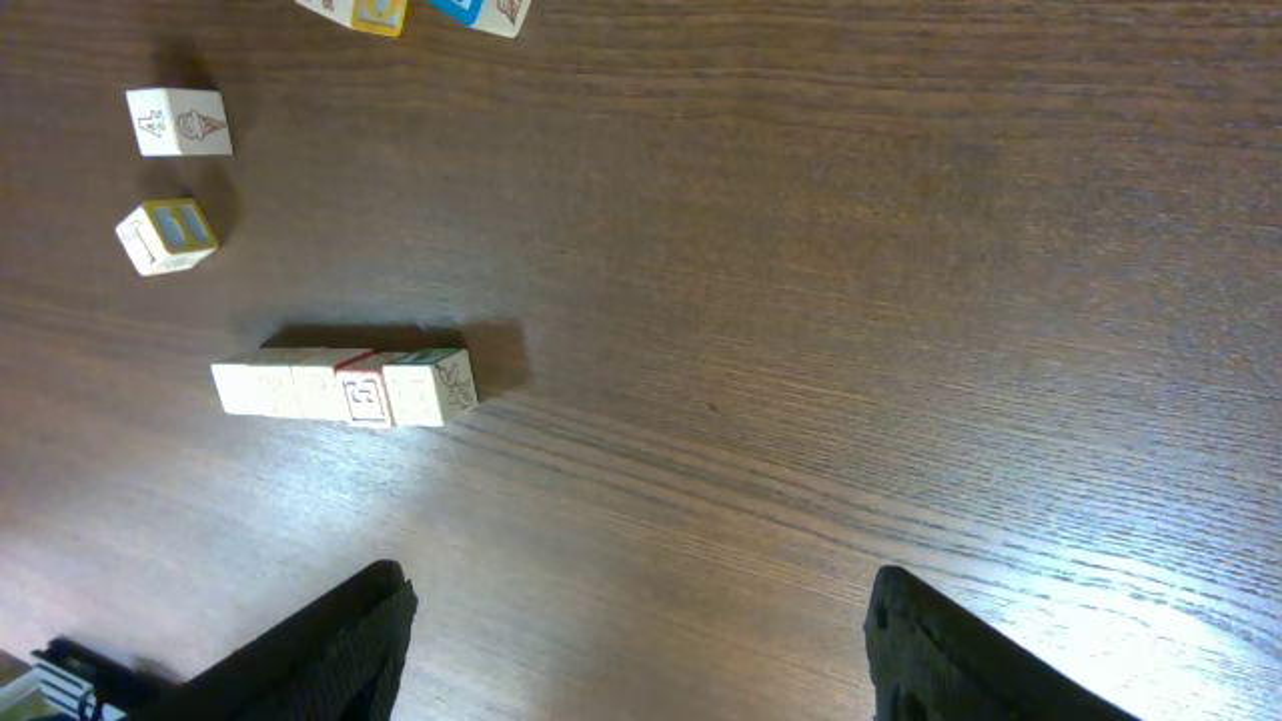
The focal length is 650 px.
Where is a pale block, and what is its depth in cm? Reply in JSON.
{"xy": [181, 117], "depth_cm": 31.1}
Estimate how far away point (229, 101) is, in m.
0.330
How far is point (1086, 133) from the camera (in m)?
0.204
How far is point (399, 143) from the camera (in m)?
0.300
